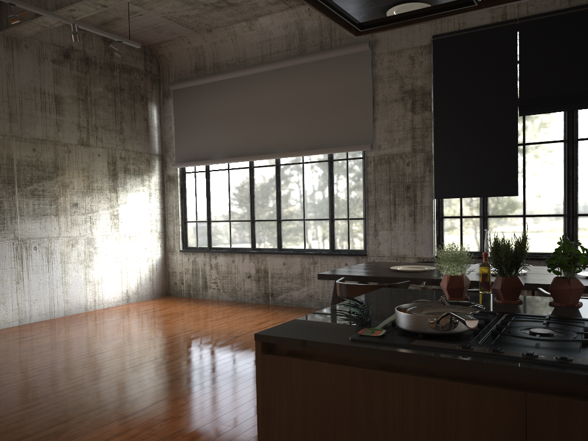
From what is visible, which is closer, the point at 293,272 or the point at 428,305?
the point at 428,305

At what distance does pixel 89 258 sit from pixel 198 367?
4.69 metres

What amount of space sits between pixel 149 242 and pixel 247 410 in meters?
6.87

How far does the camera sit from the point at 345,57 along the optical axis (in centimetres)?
860

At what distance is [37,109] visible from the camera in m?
8.51

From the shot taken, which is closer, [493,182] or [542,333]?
[542,333]

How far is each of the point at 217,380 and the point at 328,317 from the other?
11.5ft

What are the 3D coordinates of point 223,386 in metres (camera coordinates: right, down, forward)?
(-0.70, 1.49, 5.04)

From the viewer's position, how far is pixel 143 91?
10.5 metres

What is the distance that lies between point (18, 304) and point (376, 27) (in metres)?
7.92

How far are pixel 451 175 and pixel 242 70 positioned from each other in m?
4.41

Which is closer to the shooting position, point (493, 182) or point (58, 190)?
point (493, 182)

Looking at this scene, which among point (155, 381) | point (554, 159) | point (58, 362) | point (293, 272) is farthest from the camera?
point (293, 272)

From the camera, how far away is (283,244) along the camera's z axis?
31.5ft

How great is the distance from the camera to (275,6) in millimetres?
8722

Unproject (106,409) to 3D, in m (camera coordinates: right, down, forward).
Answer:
(-1.66, 1.53, 4.51)

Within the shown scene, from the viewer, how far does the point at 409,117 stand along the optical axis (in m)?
8.12

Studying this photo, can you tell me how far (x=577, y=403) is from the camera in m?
1.30

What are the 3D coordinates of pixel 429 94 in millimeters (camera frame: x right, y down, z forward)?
(2111, -2224, 7945)

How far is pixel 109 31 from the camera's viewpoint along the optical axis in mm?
9687

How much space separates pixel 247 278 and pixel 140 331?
2762 millimetres

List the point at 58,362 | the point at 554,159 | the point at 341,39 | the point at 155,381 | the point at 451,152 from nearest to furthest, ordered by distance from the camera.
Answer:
the point at 155,381 < the point at 58,362 < the point at 554,159 < the point at 451,152 < the point at 341,39

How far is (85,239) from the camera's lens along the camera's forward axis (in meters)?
9.31
